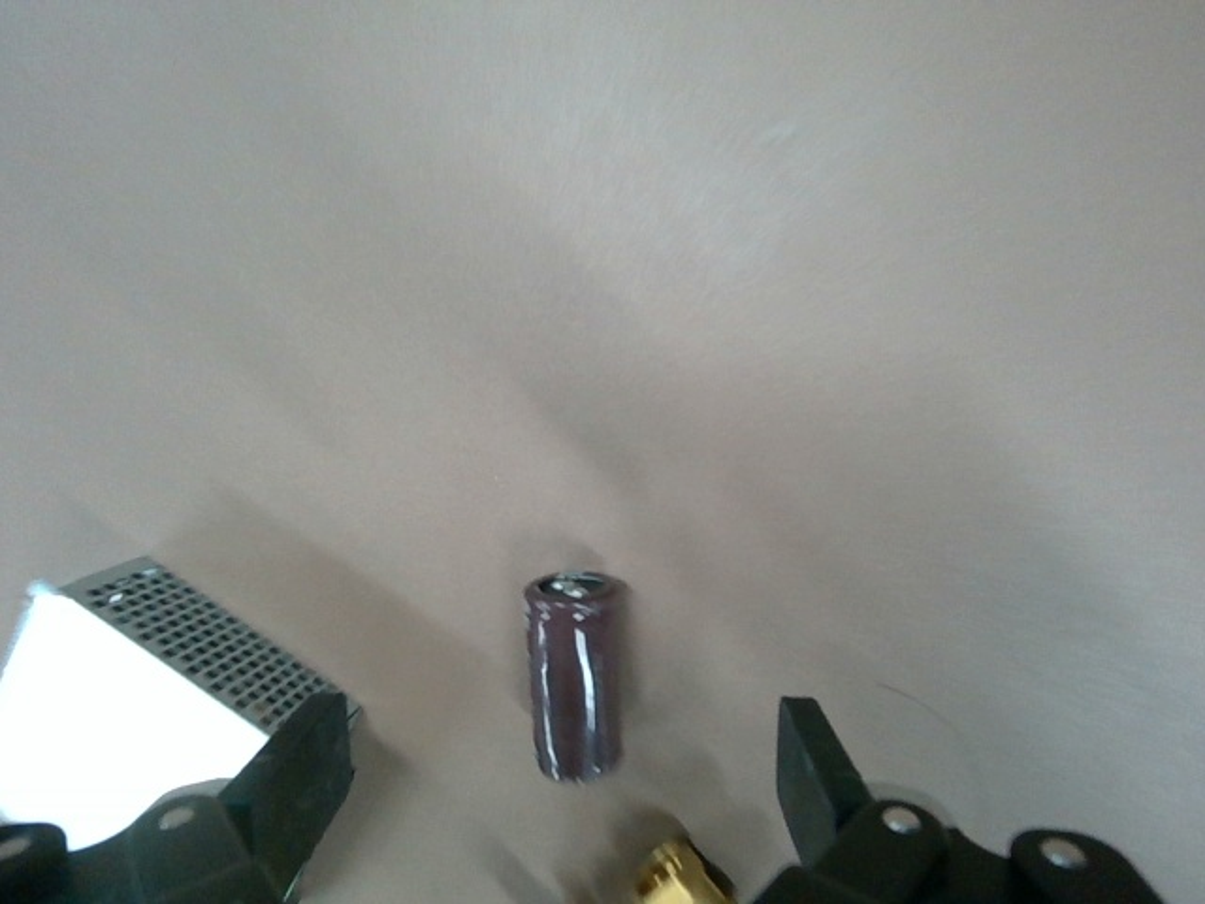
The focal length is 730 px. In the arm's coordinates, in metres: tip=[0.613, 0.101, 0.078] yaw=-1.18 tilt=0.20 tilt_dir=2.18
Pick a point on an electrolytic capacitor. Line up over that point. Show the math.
Electrolytic capacitor: at (571, 677)
Spot straight below the gripper: (618, 625)
Gap right in the image ~ -0.014 m
Gap up in the image ~ -0.015 m
Image right, in the arm's axes = (cos(yaw), sin(yaw)) = (cos(-1.18), sin(-1.18)) = (0.381, -0.925)
Image up, in the arm's axes = (-sin(yaw), cos(yaw)) = (0.925, 0.381)
Move = gap right * image right + gap up * image up = -0.014 * (0.381, -0.925) + (-0.015) * (0.925, 0.381) = (-0.019, 0.007) m
Target = tip + move = (0.613, 0.101) + (-0.019, 0.007) = (0.594, 0.108) m
Distance to move = sqrt((-0.019)**2 + 0.007**2) = 0.02025 m
Lined up already (within 0.02 m)? 0.02025 >= 0.02, so no
